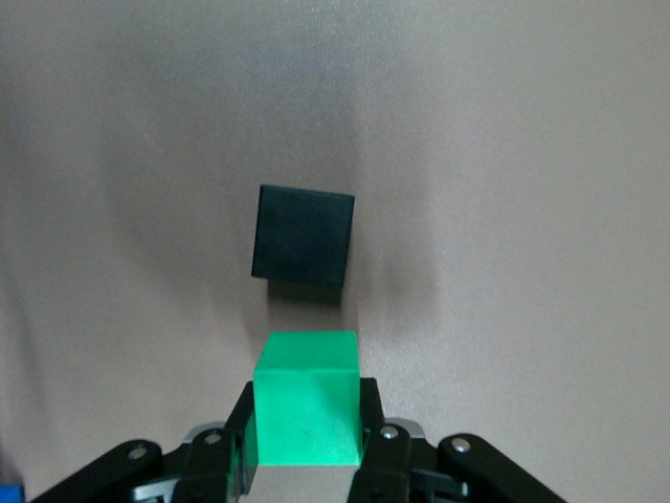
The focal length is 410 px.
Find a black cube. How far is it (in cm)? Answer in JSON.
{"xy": [304, 225], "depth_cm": 14.7}
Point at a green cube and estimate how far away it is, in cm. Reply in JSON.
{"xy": [308, 372], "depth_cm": 13.3}
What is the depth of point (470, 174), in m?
0.18
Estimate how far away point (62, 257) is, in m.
0.18
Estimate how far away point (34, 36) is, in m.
0.17
